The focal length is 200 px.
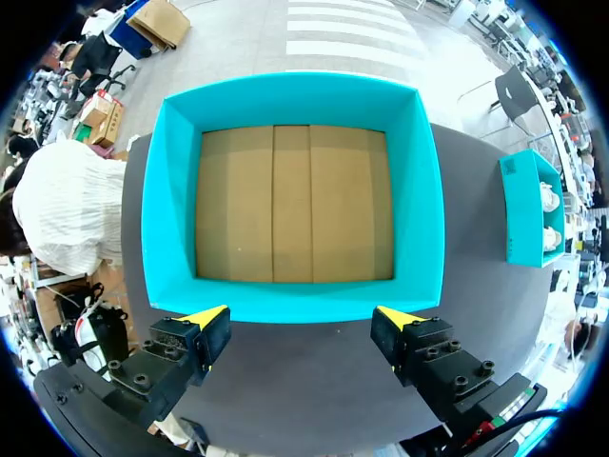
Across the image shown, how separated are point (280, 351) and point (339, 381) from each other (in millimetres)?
150

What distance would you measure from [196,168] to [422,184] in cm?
37.8

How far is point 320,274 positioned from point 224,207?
0.20m

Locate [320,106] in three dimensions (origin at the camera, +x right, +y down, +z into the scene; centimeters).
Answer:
(2.8, -20.1, 27.3)

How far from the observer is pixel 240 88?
217mm

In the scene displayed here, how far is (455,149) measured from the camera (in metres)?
0.34

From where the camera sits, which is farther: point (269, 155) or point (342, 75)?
point (269, 155)

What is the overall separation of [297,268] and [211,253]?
0.15 m

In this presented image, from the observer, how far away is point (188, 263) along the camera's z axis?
0.31 metres

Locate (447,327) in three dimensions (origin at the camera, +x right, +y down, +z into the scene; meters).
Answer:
(0.061, 0.040, 0.062)

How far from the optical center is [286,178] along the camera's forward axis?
0.33m

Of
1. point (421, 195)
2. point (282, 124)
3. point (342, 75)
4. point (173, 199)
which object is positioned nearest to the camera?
point (342, 75)

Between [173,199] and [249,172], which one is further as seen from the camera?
[249,172]

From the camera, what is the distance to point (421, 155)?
0.23 meters

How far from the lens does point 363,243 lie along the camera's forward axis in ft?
1.10

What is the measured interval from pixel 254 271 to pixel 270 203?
0.12 m

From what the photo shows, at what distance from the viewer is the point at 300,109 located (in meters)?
0.28

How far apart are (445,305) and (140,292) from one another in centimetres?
68.8

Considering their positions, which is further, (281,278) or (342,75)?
(281,278)

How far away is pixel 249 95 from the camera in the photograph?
239 mm

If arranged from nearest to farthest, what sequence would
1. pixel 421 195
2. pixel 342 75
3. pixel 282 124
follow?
pixel 342 75, pixel 421 195, pixel 282 124

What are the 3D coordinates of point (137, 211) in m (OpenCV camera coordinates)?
(-0.367, -0.047, 0.335)

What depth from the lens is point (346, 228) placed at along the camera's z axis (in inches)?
13.13
